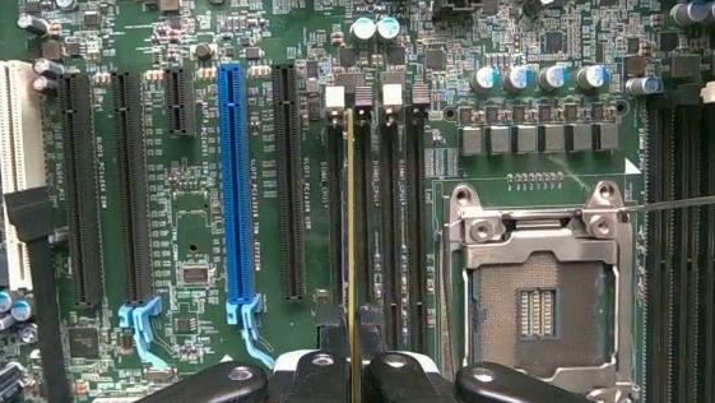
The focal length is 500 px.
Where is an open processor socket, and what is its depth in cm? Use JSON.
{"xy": [537, 301], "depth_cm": 19.8}
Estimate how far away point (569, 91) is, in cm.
19.4
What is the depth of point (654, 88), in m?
0.186
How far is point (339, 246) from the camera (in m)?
0.198
